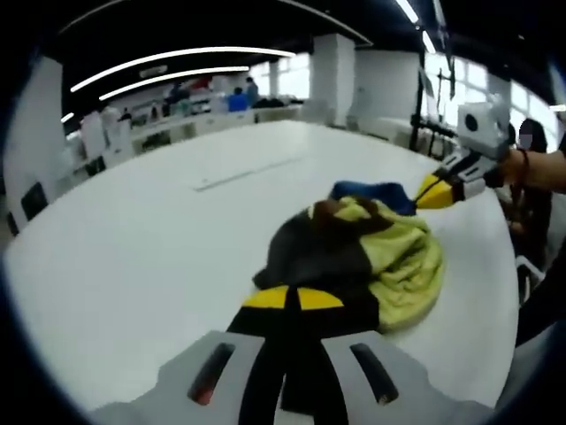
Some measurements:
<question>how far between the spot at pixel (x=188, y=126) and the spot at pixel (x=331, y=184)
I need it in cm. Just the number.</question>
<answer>238.2</answer>
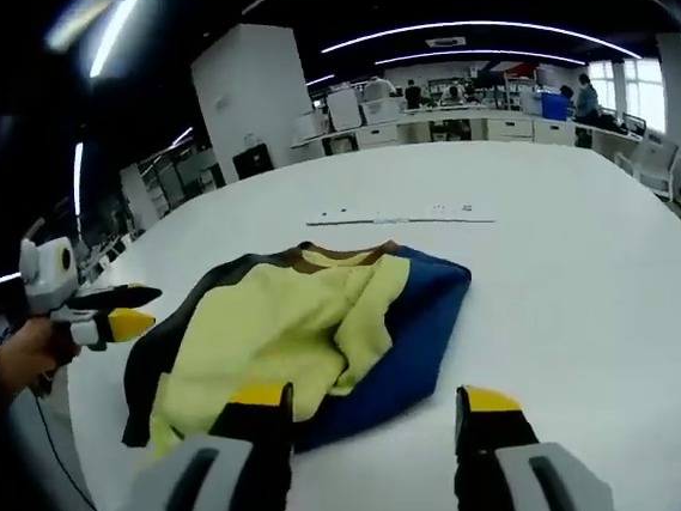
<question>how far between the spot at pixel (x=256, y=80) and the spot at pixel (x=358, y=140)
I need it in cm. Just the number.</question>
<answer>145.9</answer>
